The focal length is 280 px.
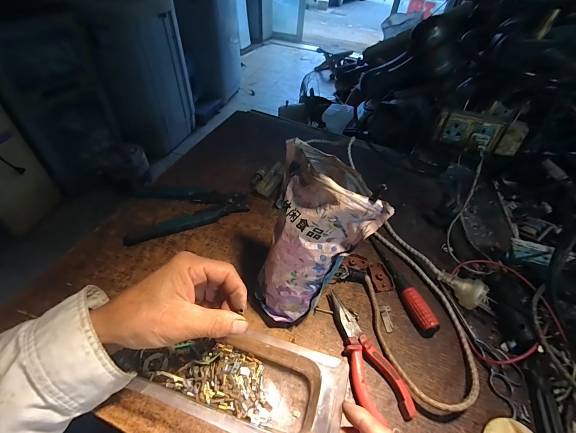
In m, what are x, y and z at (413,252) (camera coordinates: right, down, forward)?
(0.193, 0.056, 0.433)

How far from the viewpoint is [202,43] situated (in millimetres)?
2036

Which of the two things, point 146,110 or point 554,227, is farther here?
point 146,110

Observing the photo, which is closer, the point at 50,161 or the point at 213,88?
the point at 50,161

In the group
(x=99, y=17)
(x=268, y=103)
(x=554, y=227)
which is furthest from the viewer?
(x=268, y=103)

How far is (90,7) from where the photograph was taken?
123.7 cm

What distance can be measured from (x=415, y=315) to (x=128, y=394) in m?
0.332

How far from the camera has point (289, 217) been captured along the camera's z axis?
0.286 meters

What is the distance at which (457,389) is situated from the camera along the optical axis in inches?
12.61

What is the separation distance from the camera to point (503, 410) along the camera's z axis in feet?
1.010

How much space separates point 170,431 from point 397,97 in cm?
207.0

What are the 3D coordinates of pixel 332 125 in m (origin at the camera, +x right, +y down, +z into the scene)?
(0.321, -0.650, 2.024)

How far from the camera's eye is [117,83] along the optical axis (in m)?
1.476

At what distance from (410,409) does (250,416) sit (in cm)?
16.3

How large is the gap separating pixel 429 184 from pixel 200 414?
538 millimetres

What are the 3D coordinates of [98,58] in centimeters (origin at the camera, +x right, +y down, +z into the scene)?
(-91.4, -75.9, 136.4)

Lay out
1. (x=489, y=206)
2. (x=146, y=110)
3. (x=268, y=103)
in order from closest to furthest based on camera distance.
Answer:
(x=489, y=206) → (x=146, y=110) → (x=268, y=103)

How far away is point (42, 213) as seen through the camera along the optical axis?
1301 mm

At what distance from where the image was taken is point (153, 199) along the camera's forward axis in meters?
0.451

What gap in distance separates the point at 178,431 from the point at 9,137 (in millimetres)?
1448

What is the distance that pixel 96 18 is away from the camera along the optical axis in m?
1.279

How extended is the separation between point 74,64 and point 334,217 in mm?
1596

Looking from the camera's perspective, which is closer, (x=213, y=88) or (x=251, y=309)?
(x=251, y=309)
